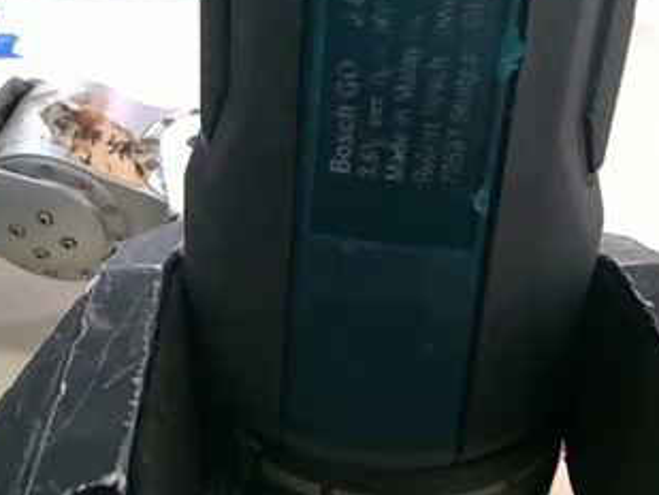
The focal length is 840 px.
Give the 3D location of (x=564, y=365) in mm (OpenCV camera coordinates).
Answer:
(21, 10, 77)

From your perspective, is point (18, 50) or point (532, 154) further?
point (18, 50)

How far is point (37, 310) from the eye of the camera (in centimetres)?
31.7

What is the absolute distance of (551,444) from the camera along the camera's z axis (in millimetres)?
82

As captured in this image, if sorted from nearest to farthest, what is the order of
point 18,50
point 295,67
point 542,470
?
point 295,67
point 542,470
point 18,50

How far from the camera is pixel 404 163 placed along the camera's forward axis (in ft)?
0.203

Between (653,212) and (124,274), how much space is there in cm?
41.0

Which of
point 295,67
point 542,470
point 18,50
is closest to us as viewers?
point 295,67

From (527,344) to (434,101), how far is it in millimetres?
24

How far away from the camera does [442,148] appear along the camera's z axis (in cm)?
6.1

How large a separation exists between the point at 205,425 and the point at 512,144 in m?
0.040

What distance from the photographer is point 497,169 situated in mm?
62

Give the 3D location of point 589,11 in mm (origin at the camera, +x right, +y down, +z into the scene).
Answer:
(19, -17, 60)

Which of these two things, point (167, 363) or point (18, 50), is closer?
point (167, 363)

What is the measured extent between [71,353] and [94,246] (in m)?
0.209

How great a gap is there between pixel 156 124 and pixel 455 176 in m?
0.229

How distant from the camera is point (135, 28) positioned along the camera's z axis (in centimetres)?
57.4

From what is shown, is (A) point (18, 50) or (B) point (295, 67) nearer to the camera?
(B) point (295, 67)

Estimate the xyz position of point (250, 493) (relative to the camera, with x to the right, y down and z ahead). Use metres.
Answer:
(-0.007, 0.022, 0.080)

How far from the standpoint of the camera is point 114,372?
0.064 meters

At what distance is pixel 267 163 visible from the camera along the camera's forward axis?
0.210ft

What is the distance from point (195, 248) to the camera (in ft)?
0.240
